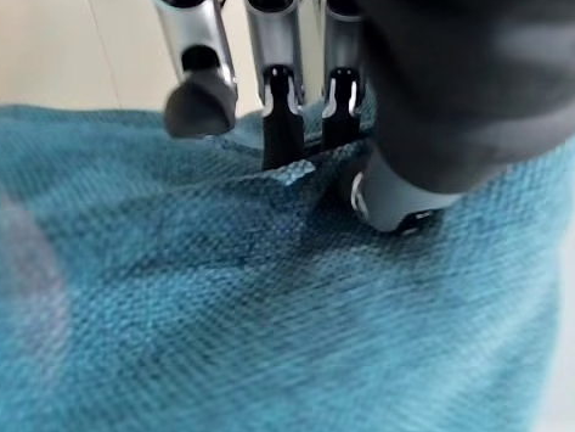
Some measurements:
d(the surface at column 84, row 415, the surface at column 238, row 335): 36 mm.
range to the surface at column 276, row 69: 121 mm.
camera depth of the surface at column 21, row 303: 103 mm.
the surface at column 263, row 336 depth: 92 mm.
the surface at column 238, row 335 range from camera: 93 mm.
the surface at column 276, row 69 → the surface at column 263, row 336 length: 81 mm.
camera-to-surface at column 322, row 286 distance: 98 mm.
distance camera to the surface at column 84, row 415: 87 mm.
